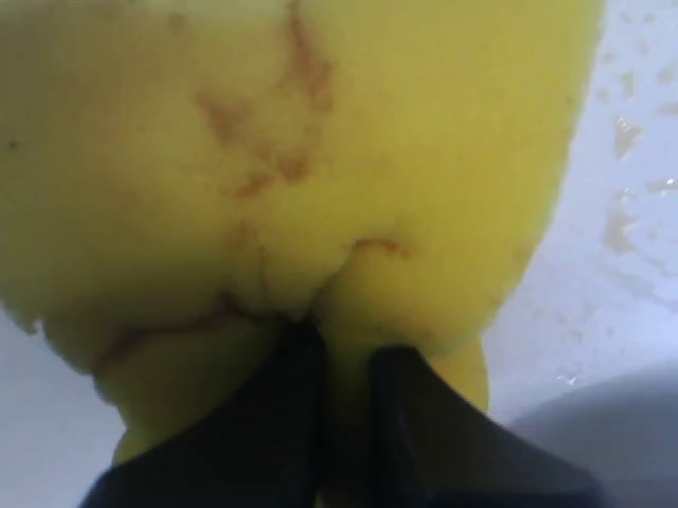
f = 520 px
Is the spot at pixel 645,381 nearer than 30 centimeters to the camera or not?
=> Yes
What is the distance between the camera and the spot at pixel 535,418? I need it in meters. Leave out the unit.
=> 0.134
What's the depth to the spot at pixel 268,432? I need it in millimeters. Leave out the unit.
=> 67
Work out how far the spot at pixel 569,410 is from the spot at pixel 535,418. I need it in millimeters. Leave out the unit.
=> 9
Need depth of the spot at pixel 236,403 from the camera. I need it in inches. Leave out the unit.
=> 3.0
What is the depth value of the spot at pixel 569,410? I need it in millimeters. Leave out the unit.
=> 132
